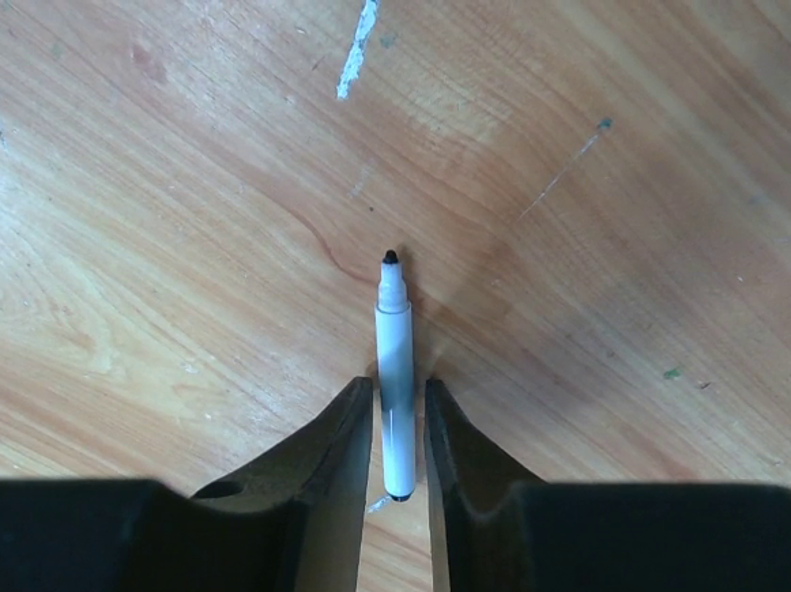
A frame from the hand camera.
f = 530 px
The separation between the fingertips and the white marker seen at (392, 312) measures 3 cm.
